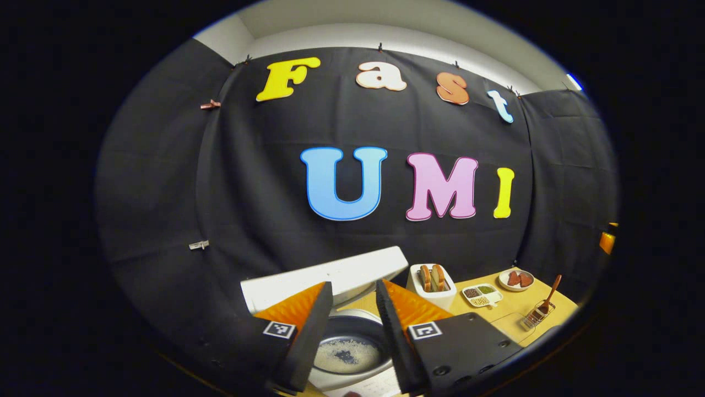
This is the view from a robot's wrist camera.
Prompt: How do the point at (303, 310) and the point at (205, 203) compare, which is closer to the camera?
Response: The point at (303, 310)

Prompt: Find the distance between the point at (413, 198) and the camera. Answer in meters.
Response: 0.668 metres

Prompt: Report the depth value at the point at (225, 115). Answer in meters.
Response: 0.577 metres

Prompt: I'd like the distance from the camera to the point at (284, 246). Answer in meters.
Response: 0.642 metres

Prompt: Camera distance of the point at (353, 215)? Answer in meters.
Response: 0.659 metres

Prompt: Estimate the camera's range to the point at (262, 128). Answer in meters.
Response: 0.610 metres

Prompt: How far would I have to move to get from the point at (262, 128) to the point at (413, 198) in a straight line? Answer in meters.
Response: 0.703 metres

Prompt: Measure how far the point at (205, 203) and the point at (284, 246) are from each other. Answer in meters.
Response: 0.431 metres

